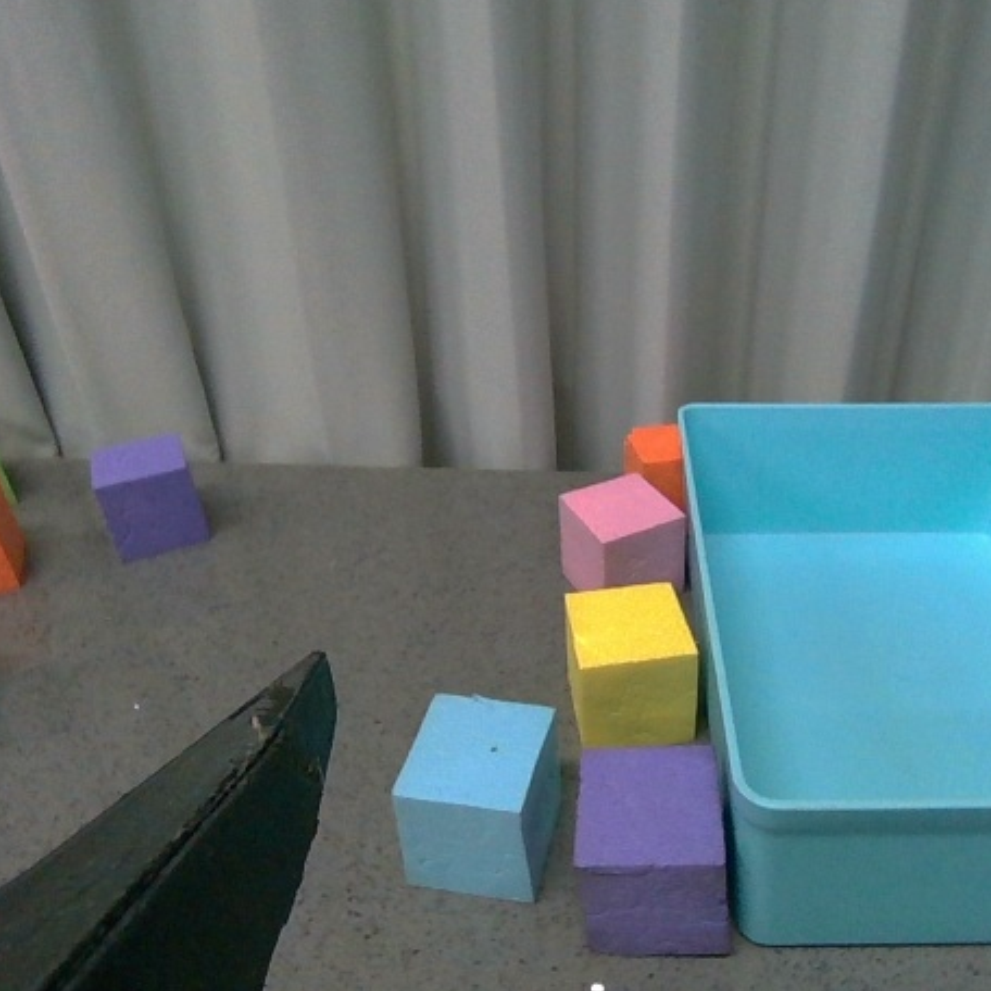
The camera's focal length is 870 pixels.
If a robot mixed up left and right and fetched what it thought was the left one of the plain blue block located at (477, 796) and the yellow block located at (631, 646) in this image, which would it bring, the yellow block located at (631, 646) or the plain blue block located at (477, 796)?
the yellow block
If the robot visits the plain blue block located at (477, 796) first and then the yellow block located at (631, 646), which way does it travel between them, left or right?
right
